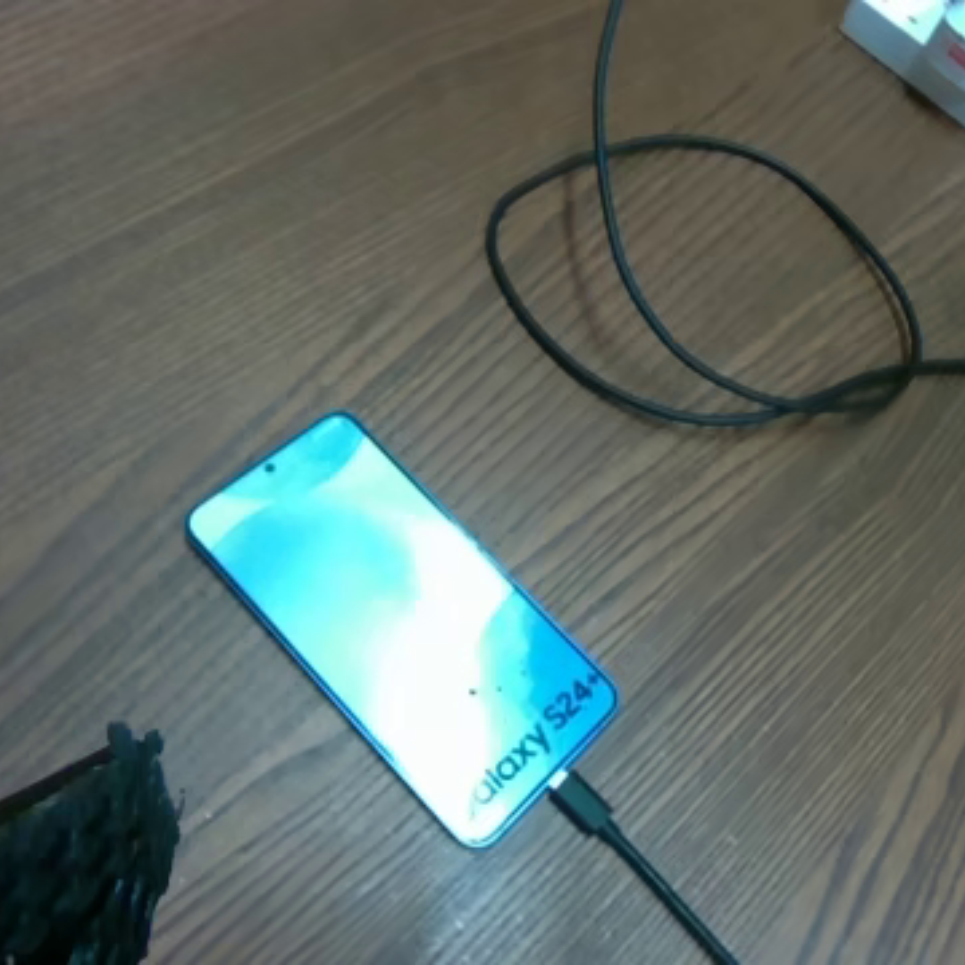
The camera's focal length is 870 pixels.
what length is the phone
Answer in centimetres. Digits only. 15.5
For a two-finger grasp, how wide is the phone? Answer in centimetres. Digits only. 7.5
